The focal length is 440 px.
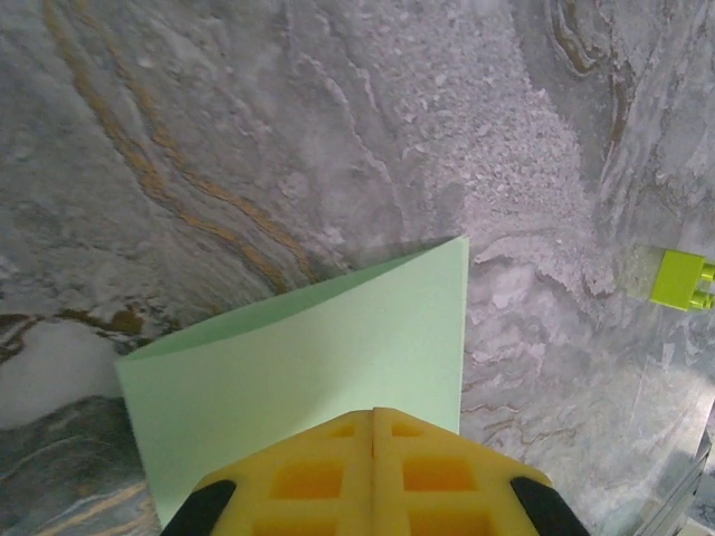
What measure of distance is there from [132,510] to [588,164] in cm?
18.0

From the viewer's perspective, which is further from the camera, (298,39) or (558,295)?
(558,295)

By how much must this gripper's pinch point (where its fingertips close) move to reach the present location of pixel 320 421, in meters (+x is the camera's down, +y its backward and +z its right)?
(0.004, -0.020, -0.012)

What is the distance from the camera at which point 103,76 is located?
0.219 feet

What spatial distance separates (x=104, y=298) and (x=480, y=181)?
0.102 metres

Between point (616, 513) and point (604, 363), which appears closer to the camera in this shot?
point (604, 363)

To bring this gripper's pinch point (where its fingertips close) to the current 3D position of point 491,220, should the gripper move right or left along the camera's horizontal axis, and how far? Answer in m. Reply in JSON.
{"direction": "right", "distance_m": 0.039}

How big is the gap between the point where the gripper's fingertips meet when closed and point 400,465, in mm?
25

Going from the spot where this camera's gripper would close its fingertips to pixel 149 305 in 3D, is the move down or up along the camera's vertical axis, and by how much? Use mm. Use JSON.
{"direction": "up", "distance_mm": 28}

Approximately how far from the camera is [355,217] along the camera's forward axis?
0.105 meters

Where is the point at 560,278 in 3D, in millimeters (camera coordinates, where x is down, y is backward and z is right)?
(4, -178, 81)

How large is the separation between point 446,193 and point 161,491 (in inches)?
3.90

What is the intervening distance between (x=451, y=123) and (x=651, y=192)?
0.156 m

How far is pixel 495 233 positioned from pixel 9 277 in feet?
0.406

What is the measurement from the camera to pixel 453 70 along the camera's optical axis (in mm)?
112

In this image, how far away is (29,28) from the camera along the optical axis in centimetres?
6.0

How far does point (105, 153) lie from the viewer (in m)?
0.070

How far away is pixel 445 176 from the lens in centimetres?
12.0

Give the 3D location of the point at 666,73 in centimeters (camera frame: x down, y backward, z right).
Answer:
(-8.6, -19.1, 13.4)

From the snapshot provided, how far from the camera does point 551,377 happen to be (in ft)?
0.650

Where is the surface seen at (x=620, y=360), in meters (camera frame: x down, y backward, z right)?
(0.053, -0.252, 0.149)

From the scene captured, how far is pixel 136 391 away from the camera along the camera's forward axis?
0.082 m

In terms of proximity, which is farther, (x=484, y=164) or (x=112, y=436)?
(x=484, y=164)

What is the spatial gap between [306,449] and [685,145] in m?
0.254

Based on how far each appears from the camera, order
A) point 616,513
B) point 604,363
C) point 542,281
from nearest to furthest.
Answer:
point 542,281
point 604,363
point 616,513

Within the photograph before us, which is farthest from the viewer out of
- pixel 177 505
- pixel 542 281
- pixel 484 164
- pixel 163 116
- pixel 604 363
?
pixel 604 363

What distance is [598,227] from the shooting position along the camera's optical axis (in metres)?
0.188
